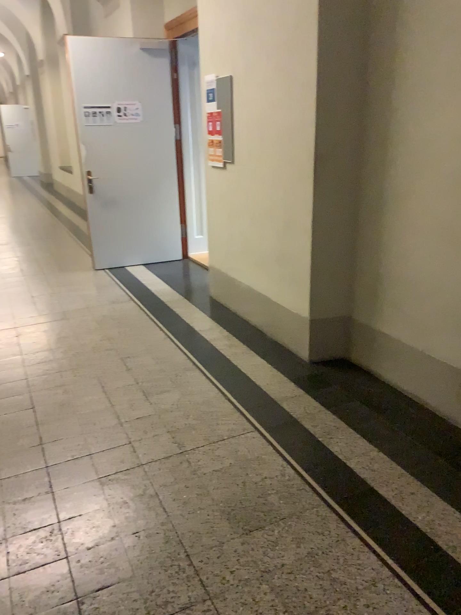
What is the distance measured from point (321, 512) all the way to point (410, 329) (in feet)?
3.92

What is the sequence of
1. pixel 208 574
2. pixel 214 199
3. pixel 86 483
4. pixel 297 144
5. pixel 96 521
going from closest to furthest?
pixel 208 574, pixel 96 521, pixel 86 483, pixel 297 144, pixel 214 199

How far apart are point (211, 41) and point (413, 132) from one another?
208 centimetres

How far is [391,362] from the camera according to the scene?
3000mm

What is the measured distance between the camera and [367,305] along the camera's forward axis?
313 cm

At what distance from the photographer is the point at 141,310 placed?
4426 millimetres

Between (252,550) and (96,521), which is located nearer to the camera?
(252,550)

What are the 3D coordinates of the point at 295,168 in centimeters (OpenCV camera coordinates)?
(40, -81, 312)

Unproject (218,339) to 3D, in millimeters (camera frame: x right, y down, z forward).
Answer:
(-81, 280, 3770)

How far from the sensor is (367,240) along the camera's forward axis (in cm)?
304

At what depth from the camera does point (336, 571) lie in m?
1.78

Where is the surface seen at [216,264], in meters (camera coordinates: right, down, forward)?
(-0.12, -0.32, 4.51)

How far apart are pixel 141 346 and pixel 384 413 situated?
1.76m

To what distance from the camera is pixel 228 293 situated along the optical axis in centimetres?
438

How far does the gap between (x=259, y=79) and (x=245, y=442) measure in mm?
2315

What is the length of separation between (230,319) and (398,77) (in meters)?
2.18

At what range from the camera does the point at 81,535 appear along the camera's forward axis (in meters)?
1.96

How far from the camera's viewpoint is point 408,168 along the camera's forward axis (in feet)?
8.69

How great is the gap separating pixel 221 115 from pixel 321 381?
2180 millimetres

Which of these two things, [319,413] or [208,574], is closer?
[208,574]

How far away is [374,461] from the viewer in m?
2.35

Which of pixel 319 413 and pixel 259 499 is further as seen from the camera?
pixel 319 413

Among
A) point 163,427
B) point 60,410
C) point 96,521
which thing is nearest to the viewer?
point 96,521
